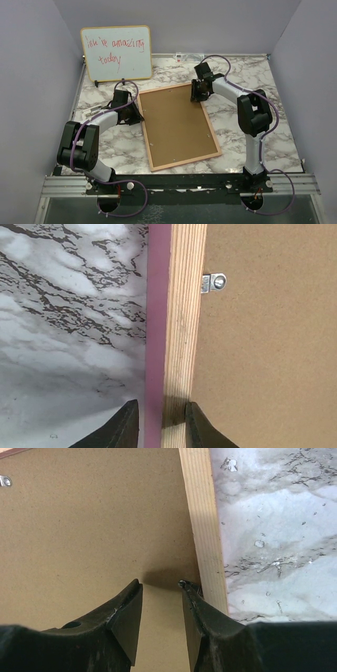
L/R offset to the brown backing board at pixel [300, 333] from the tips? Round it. right by 8 centimeters
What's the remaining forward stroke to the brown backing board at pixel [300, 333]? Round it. 5 centimeters
